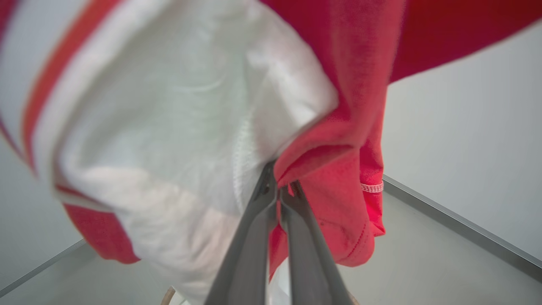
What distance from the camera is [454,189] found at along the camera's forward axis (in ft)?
1.564

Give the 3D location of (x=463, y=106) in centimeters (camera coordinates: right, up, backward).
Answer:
(37.8, 8.7, -39.4)

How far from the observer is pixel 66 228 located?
0.442 metres

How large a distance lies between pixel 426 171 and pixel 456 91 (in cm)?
20.2

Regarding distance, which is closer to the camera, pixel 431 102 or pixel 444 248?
pixel 431 102

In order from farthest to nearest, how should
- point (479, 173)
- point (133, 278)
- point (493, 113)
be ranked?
1. point (133, 278)
2. point (479, 173)
3. point (493, 113)

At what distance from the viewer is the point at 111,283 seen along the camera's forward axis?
1.539 feet

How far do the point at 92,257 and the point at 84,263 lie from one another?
0.021 metres

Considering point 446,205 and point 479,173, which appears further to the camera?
point 446,205

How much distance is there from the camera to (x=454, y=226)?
0.518 metres

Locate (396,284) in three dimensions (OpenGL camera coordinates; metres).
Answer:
(0.294, -0.311, -0.474)

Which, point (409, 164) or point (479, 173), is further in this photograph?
point (409, 164)

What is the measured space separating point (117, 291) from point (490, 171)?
33.44 inches

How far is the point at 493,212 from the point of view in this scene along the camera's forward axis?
1.434ft

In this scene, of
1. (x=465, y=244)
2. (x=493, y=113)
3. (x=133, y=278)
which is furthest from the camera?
(x=465, y=244)

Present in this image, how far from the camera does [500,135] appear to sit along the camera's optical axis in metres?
0.373

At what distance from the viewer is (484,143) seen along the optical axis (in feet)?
1.301

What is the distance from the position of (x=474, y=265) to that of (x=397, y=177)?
0.282 meters

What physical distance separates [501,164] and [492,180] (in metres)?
0.041

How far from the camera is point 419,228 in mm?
577

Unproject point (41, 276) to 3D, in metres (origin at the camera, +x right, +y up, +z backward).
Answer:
(-0.503, -0.275, -0.424)

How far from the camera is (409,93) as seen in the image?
450mm

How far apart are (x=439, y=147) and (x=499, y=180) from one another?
0.125 m
